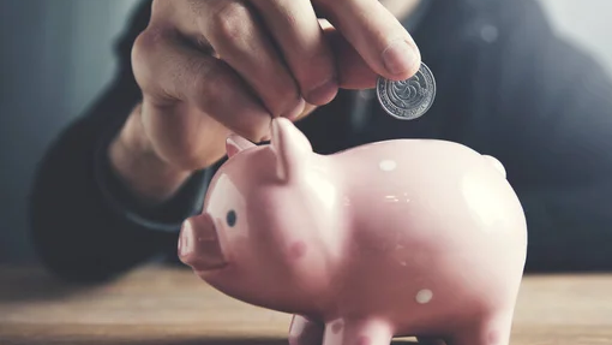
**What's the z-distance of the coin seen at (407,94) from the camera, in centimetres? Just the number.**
50.3

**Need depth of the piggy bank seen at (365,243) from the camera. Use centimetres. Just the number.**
45.7

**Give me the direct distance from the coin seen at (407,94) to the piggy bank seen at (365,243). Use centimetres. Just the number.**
7.7

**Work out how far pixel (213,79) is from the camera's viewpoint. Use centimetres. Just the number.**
50.4

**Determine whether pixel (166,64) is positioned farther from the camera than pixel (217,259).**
Yes.

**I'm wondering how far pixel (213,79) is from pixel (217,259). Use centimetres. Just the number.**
8.3

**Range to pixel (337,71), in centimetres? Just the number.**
51.1

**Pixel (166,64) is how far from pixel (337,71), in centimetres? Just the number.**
8.4

